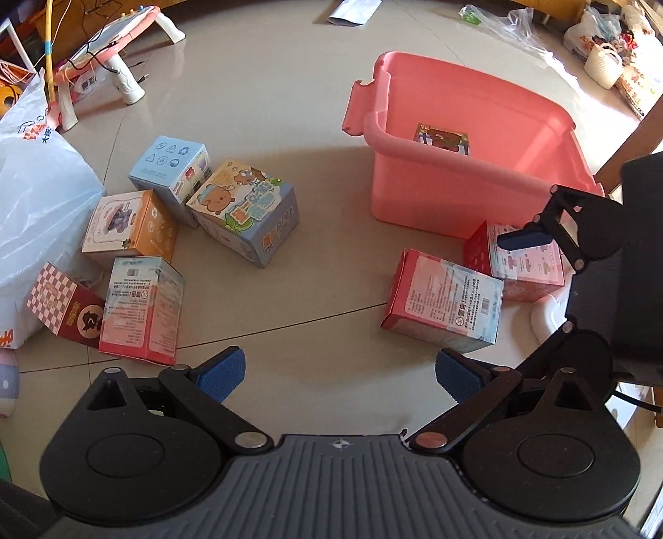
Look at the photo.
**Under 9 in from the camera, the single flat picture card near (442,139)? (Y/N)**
N.

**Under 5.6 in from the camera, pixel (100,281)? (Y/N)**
N.

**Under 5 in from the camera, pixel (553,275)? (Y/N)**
N.

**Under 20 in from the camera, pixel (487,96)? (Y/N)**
Y.

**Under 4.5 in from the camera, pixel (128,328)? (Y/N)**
N.

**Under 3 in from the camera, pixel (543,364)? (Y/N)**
N.

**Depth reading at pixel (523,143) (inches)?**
14.7 in.

